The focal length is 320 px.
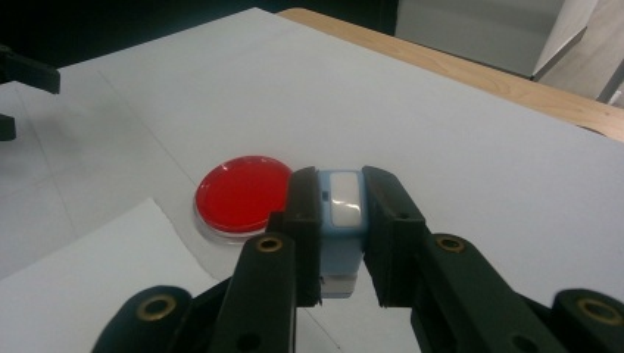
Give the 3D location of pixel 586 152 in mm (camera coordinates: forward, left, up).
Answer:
(271, -235, 20)

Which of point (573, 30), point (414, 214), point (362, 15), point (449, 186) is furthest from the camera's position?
point (573, 30)

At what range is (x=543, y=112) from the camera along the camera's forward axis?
0.35 metres

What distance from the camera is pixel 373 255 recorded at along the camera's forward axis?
0.09 meters

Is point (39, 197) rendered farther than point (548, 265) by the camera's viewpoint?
Yes

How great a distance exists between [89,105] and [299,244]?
0.41 m

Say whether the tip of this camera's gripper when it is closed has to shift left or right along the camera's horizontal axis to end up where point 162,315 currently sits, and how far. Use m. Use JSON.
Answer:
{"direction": "left", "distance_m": 0.035}

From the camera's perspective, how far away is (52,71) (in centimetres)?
29.1

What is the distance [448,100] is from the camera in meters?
0.34

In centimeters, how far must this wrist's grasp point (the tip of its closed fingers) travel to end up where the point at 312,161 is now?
17.3

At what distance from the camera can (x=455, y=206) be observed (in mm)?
238

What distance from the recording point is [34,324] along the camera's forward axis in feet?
0.63

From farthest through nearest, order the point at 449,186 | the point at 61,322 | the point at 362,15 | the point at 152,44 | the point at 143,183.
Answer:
the point at 362,15
the point at 152,44
the point at 143,183
the point at 449,186
the point at 61,322

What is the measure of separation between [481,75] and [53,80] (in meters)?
0.48

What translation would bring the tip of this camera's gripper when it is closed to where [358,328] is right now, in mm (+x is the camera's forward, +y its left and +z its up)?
(68, -18, -80)

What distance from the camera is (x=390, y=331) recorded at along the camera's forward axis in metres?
0.18

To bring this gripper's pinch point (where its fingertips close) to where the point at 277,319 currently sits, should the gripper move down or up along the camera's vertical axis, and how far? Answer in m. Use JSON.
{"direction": "down", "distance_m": 0.016}

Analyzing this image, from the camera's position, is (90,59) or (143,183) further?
(90,59)

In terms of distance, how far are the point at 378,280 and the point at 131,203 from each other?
24.3cm

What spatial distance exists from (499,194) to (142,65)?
46.1 centimetres

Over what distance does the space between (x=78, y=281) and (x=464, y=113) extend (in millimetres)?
354

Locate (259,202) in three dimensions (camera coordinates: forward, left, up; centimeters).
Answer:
(23.6, 3.8, -1.9)

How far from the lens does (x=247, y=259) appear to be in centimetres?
6.5

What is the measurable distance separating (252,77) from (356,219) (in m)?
0.35

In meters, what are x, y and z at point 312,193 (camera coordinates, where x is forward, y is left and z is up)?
(0.087, 0.000, -0.005)

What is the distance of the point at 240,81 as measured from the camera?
39.5 centimetres

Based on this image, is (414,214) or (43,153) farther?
(43,153)
